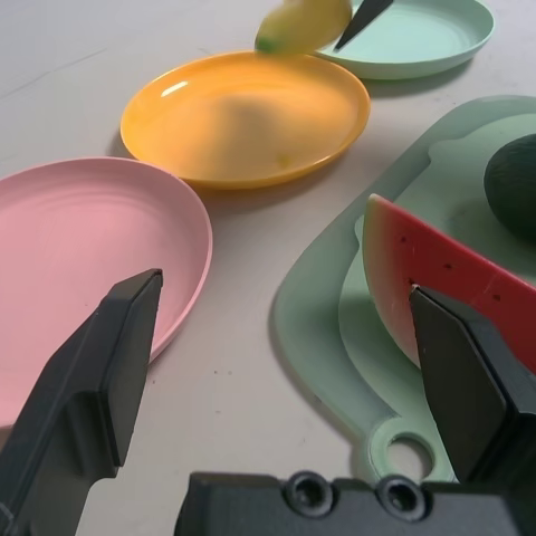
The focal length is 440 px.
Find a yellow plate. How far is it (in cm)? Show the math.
Position in the image: (239, 120)
Opposite edges: (122, 120), (366, 120)
Size in pixels = 366 - 122 = 244 px
True size ≈ 19.1 cm
Distance = focal length · true size / size in pixels = 440 · 19.1 / 244 = 34.4 cm
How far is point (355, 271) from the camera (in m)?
0.25
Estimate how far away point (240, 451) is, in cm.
18.8
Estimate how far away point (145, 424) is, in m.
0.20
